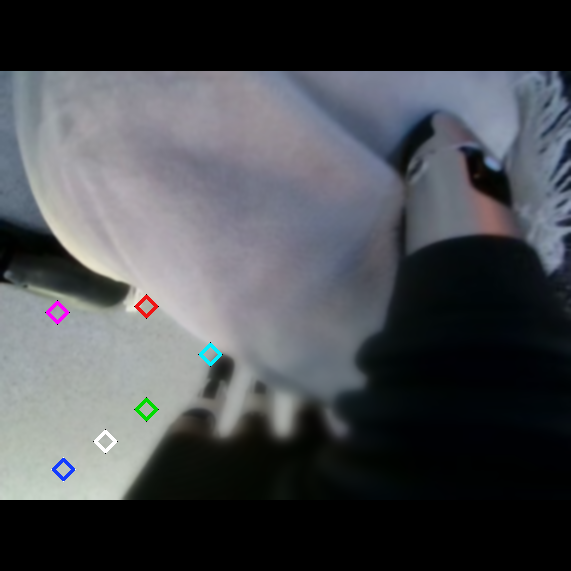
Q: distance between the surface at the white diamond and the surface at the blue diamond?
2.4 inches.

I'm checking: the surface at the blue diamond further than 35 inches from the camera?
Nope.

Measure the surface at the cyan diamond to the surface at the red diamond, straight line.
4.3 inches.

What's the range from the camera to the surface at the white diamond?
15.1 inches.

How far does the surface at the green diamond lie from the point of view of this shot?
15.5 inches.

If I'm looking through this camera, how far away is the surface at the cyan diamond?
15.8 inches.

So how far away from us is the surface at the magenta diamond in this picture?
13.2 inches.

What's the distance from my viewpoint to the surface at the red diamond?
14.3 inches.

